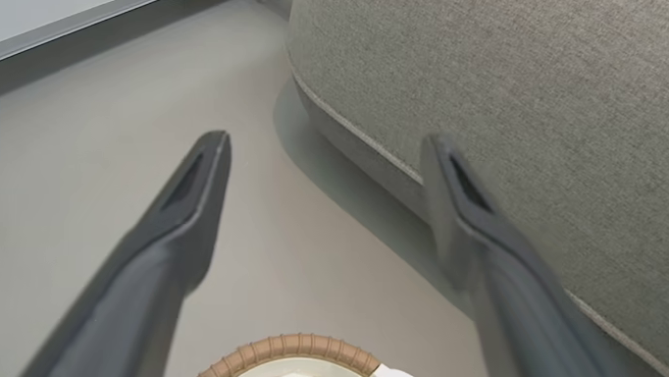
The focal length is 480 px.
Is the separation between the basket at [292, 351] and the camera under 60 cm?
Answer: Yes
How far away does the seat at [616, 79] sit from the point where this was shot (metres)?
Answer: 0.254 m
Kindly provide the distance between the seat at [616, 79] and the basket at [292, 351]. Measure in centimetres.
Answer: 22.4 cm
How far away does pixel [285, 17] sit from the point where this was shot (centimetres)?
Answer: 66.9 cm
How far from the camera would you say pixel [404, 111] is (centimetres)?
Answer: 35.6 cm
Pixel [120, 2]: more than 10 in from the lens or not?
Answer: Yes
